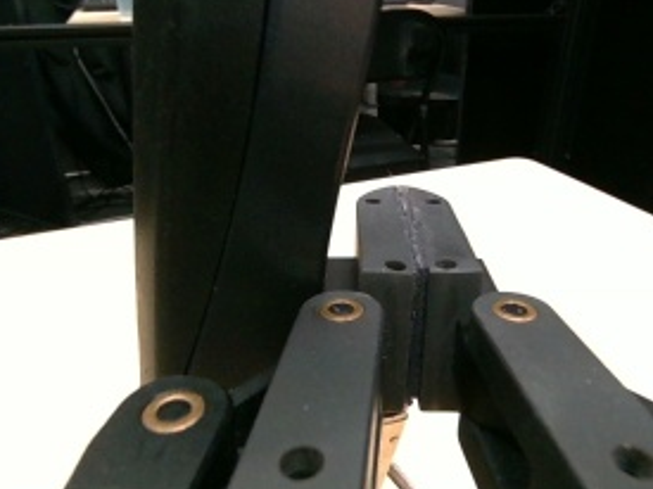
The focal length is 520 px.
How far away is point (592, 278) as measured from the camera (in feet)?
1.35

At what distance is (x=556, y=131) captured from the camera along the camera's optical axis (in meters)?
1.39

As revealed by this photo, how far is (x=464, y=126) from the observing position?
4.634ft

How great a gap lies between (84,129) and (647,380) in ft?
6.58

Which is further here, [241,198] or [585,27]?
[585,27]

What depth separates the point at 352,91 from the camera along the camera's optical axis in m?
0.09

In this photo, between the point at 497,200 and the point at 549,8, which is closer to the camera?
the point at 497,200

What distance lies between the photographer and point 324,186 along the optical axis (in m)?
0.10

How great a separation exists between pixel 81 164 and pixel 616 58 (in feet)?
6.10

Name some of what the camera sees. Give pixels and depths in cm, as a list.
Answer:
- lid (241, 126): 8.8 cm

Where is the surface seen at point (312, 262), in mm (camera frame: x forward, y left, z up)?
(89, 2, -3)

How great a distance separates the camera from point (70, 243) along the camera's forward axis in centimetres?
47.6

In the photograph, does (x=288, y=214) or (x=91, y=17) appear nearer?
(x=288, y=214)

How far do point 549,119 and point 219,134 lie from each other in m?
1.50

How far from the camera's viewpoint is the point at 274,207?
9.5cm

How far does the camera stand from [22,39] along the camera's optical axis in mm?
964

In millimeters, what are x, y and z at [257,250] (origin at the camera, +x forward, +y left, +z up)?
(85, 11, -1)

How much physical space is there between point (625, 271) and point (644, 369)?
128 millimetres
